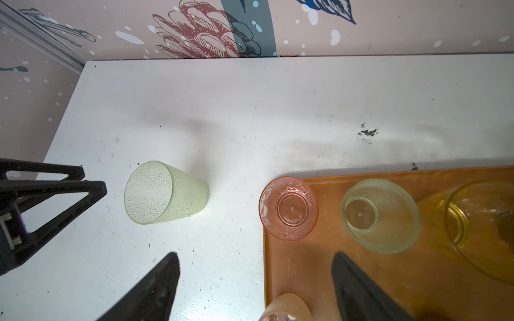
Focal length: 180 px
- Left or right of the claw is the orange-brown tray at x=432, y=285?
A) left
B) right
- B) right
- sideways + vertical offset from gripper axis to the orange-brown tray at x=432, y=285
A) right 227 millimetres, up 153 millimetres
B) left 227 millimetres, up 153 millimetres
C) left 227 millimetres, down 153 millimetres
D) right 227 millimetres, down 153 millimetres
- D) right 227 millimetres, down 153 millimetres
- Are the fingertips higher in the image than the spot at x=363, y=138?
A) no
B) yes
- A) no
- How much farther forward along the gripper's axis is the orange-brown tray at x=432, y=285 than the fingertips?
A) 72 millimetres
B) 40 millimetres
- A) 72 millimetres
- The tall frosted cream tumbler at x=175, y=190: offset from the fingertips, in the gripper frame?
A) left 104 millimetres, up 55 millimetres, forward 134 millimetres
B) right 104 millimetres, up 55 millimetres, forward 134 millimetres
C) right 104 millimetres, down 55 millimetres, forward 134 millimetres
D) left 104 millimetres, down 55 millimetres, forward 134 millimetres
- D) left 104 millimetres, down 55 millimetres, forward 134 millimetres
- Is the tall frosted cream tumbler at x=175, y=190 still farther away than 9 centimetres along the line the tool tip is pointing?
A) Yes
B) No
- A) Yes
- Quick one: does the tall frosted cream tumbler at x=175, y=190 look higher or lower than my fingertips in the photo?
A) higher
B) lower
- A) higher
